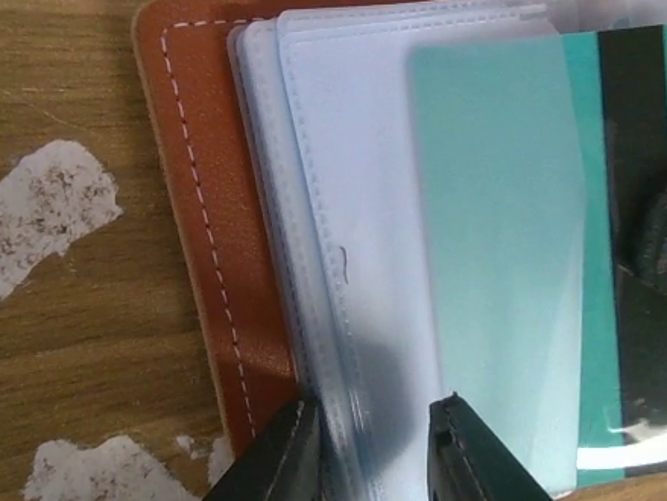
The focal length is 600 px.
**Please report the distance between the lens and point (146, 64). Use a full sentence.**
The camera sees point (146, 64) at a depth of 8 centimetres.

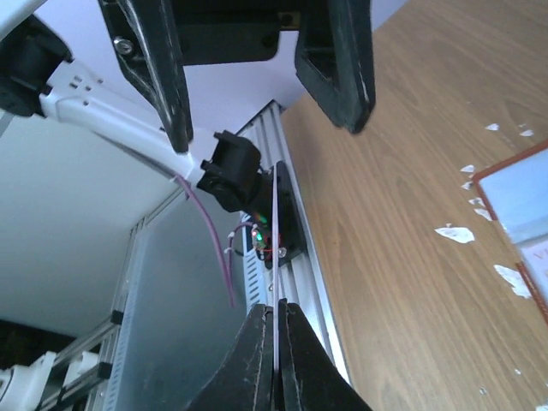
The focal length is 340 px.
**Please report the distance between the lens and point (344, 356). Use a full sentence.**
The camera sees point (344, 356) at a depth of 34 centimetres.

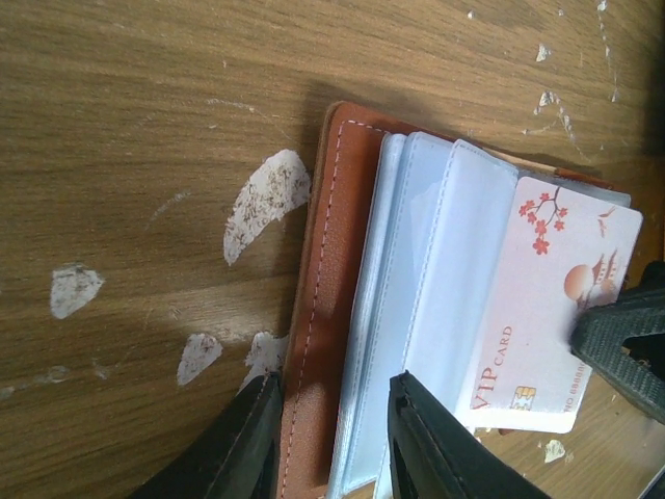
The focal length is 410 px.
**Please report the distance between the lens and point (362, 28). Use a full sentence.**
The camera sees point (362, 28) at a depth of 9 centimetres.

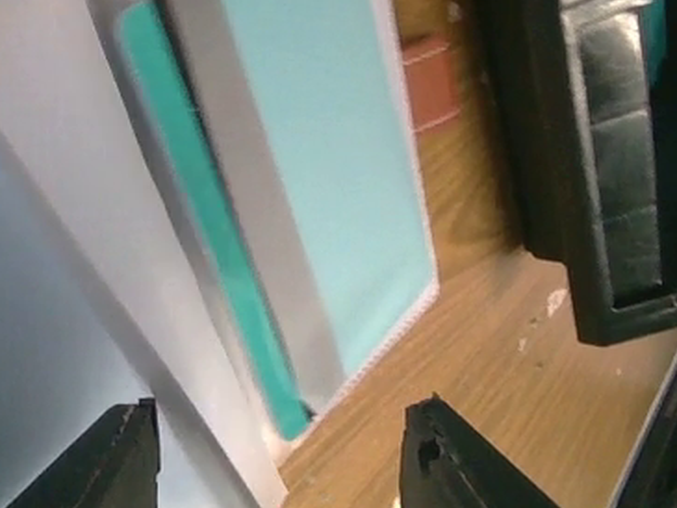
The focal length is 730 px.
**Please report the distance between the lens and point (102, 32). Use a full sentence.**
The camera sees point (102, 32) at a depth of 9 centimetres.

